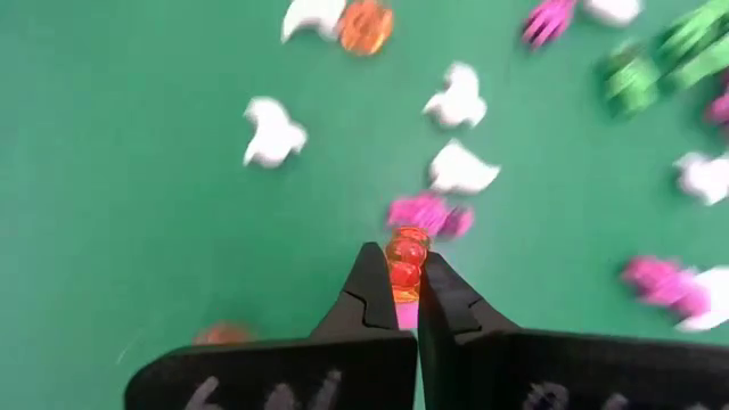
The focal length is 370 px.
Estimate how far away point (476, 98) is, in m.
0.184
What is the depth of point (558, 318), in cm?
16.7
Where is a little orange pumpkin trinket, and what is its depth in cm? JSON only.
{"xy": [366, 23], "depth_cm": 17.9}
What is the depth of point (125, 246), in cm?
15.3
